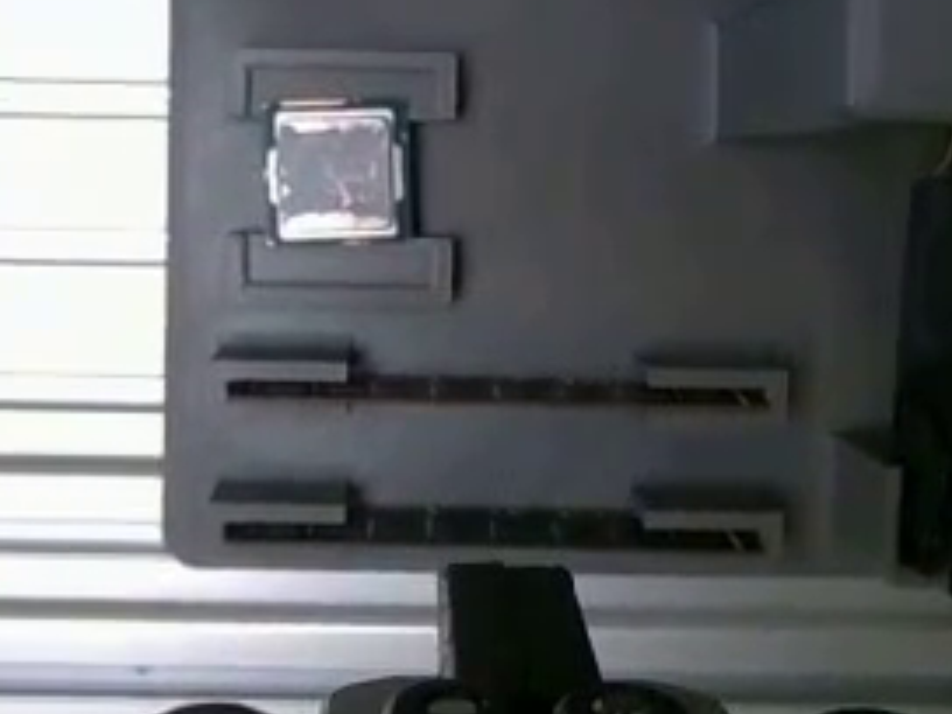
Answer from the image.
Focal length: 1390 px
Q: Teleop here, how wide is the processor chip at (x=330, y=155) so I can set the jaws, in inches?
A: 1.4 in.
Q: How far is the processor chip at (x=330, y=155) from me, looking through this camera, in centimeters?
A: 35.0 cm.
